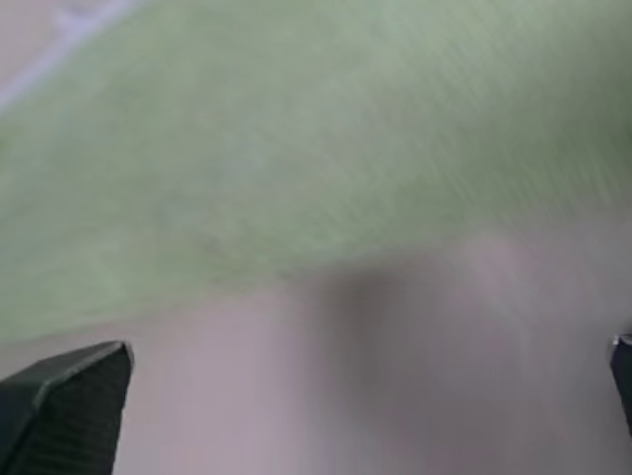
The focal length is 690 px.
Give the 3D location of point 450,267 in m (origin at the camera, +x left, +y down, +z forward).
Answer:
(-0.024, 0.005, 0.122)

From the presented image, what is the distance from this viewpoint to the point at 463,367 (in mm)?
112

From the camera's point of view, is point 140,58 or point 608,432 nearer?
point 608,432

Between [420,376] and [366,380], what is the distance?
1.1 centimetres

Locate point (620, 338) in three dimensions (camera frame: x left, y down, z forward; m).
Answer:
(-0.043, 0.014, 0.096)

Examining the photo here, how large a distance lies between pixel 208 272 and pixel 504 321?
74 millimetres

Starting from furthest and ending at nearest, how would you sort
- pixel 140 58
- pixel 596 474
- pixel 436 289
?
pixel 140 58, pixel 436 289, pixel 596 474

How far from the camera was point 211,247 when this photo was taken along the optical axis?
16.3 cm

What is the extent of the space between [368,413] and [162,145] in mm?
111

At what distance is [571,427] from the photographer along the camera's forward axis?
0.099m

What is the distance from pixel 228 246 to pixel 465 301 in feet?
0.207

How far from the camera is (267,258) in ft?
0.489

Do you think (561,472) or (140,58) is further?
(140,58)

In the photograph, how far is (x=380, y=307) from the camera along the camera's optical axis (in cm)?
12.6

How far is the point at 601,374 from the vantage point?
9.9cm

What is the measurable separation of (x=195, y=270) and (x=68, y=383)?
0.087m

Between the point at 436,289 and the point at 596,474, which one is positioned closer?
the point at 596,474

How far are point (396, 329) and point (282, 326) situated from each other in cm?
2.7

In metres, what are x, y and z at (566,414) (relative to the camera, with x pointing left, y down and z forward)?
(-0.037, 0.026, 0.100)

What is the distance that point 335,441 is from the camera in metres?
0.122

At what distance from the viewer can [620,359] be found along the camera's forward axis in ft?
0.314

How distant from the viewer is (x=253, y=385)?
0.137 m

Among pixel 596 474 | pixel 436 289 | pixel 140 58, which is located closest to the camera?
pixel 596 474
